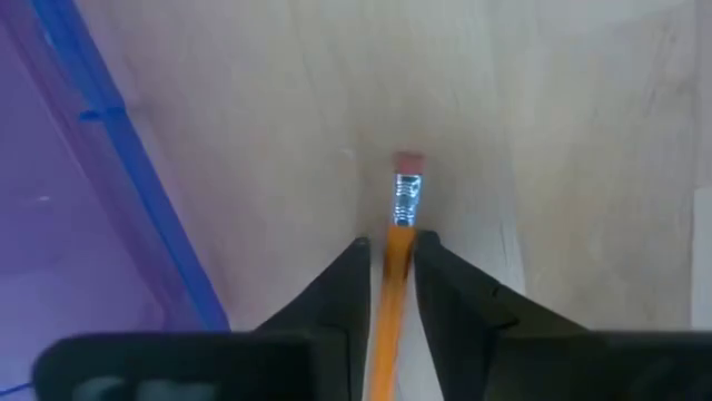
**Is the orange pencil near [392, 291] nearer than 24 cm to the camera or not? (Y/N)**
Y

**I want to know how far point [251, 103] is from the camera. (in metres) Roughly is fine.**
0.08 m

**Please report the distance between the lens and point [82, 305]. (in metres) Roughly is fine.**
0.11 m

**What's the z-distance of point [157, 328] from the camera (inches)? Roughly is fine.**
4 in

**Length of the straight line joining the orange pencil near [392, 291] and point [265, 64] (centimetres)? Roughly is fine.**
7 cm

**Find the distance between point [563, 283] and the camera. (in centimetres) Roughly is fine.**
10 cm

